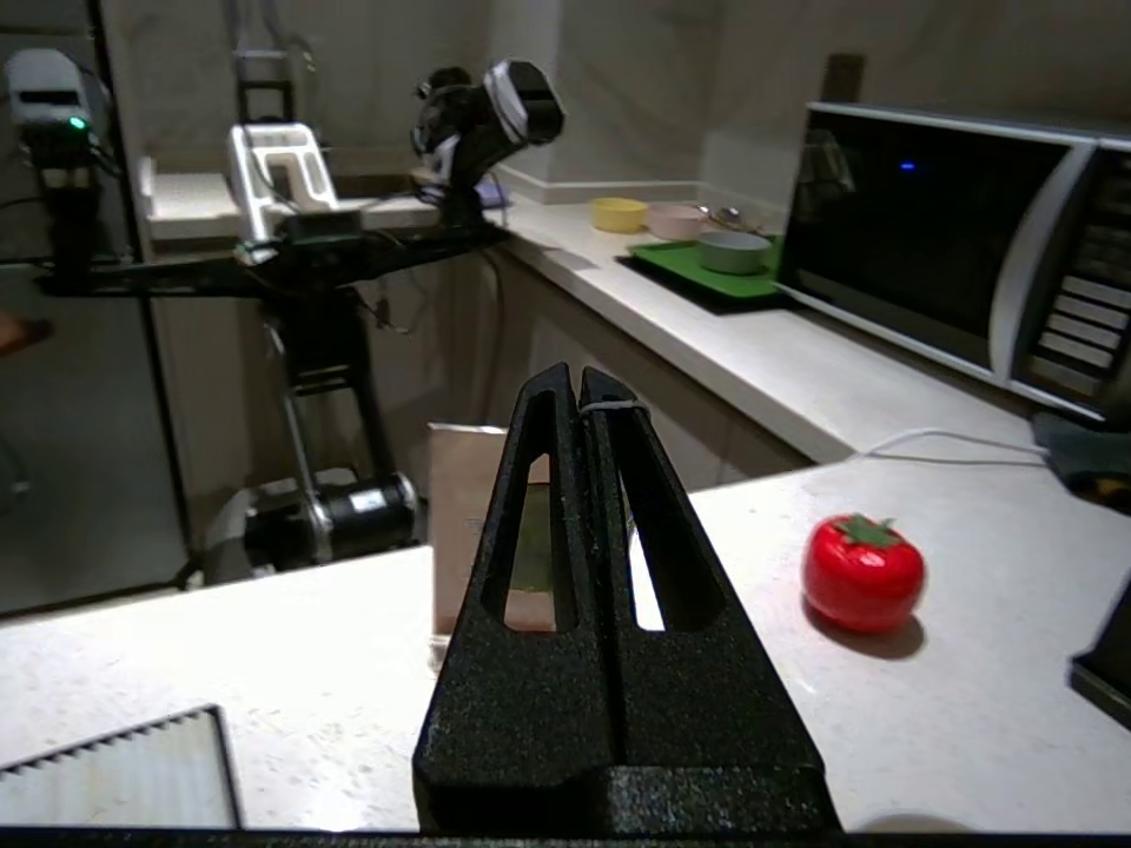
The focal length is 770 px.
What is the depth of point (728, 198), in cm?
175.3
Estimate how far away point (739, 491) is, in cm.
67.9
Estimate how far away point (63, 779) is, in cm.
22.8
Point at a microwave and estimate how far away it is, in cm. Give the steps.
Pixel: (1034, 249)
Edges: (1015, 393), (1037, 124)
Size in pixels = √((1037 − 1015)² + (393 − 124)²) = 270 px
Real size ≈ 27.6 cm
Depth = focal length × real size / size in pixels = 770 × 27.6 / 270 = 78.7 cm
